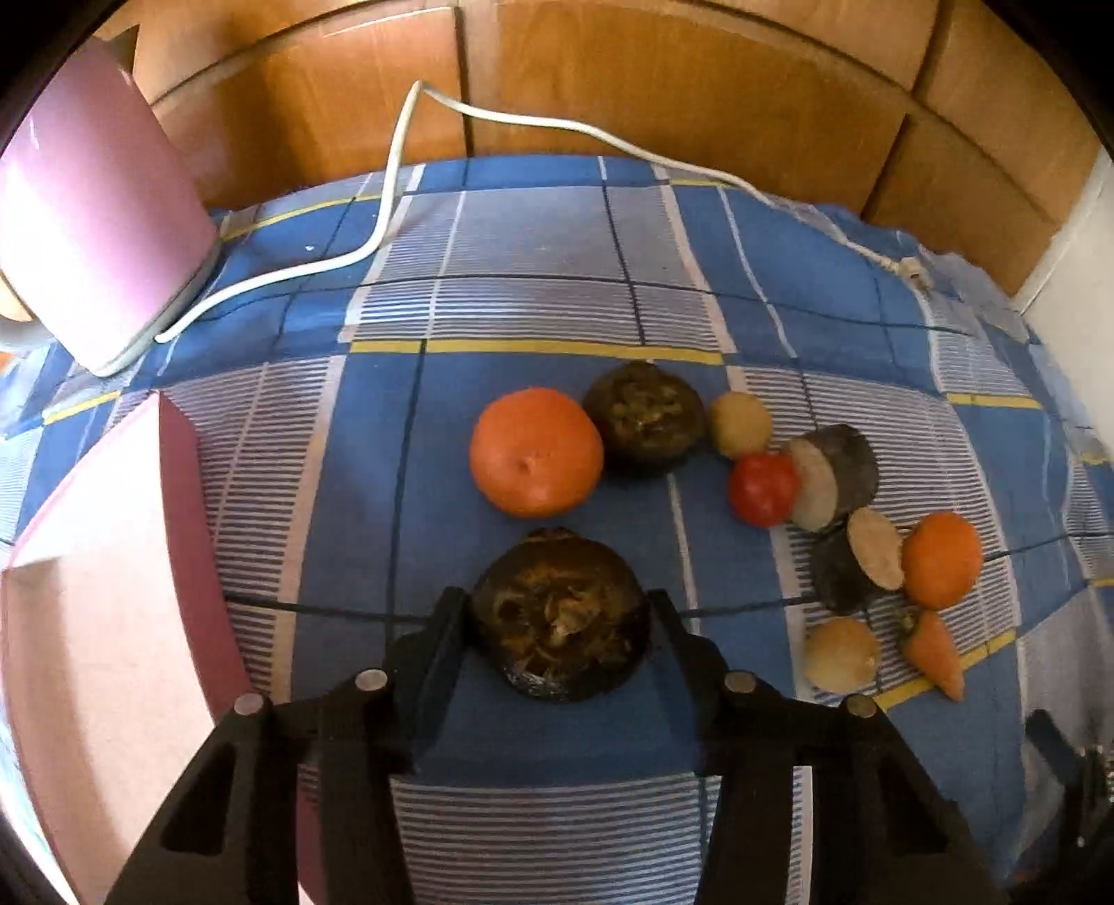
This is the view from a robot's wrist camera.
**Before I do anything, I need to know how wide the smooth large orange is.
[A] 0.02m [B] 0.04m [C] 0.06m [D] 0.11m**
[B] 0.04m

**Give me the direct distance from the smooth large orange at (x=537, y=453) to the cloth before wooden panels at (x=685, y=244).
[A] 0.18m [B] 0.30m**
[A] 0.18m

